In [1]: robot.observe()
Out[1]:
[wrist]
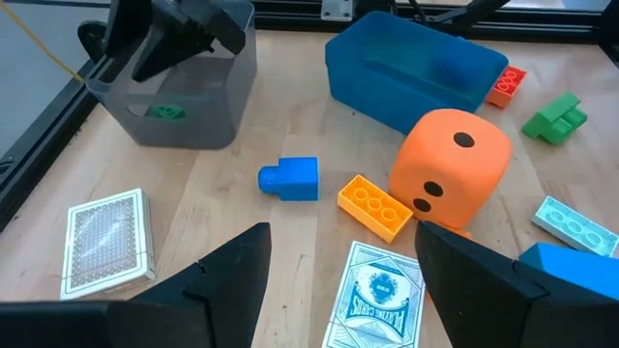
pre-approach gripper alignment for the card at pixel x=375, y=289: right: 2 inches and down: 4 inches
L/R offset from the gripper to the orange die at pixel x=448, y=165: right: 4 inches
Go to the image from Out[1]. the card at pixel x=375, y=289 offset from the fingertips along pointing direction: 4 inches
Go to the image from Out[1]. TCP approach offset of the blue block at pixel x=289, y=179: 7 inches
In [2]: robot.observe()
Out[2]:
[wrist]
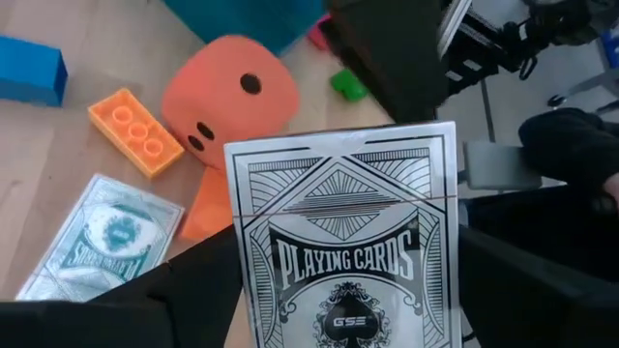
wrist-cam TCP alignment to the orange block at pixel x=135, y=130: left: 6 inches and up: 0 inches
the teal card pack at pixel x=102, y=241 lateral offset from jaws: left: 6 inches
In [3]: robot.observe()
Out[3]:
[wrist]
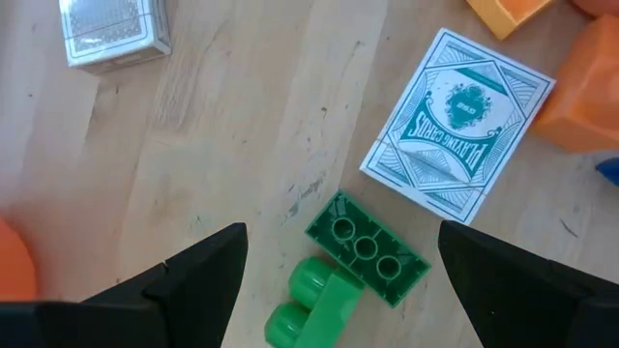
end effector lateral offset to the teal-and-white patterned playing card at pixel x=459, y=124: right: 3 inches
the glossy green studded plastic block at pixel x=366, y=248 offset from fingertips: right: 1 inch, down: 2 inches and forward: 2 inches
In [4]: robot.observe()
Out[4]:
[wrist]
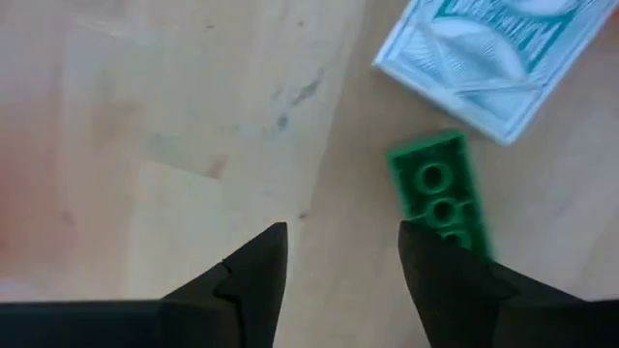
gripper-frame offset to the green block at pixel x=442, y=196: right: 2 inches, up: 0 inches and forward: 1 inch
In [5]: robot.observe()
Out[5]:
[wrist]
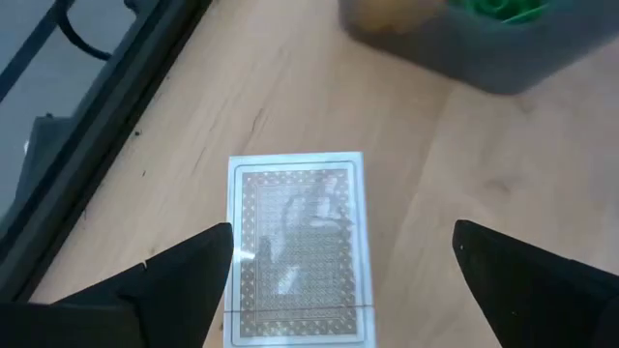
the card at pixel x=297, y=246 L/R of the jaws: left
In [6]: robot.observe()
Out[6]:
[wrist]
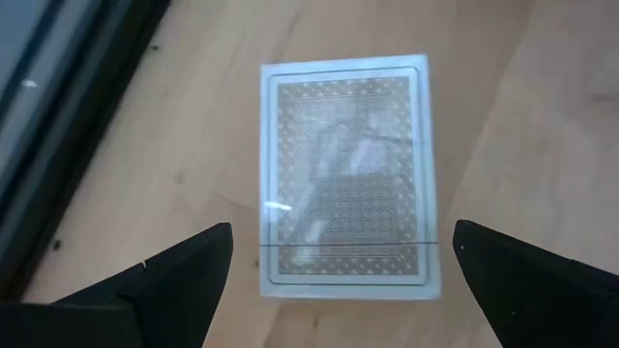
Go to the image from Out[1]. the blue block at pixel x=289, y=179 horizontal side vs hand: left
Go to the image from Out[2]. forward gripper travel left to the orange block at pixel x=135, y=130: 5 inches
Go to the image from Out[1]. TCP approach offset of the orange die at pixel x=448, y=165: 5 inches
